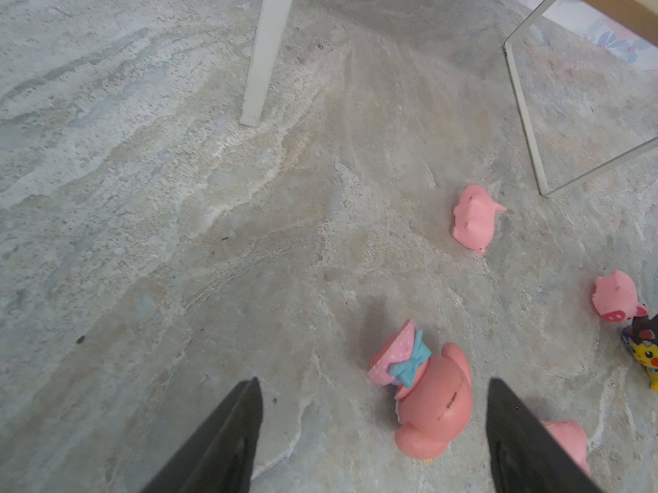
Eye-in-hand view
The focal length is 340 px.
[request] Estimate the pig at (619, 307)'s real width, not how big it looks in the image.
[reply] 3.7 cm
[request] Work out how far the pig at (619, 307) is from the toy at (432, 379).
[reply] 20.0 cm
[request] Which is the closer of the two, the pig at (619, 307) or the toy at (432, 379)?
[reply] the toy
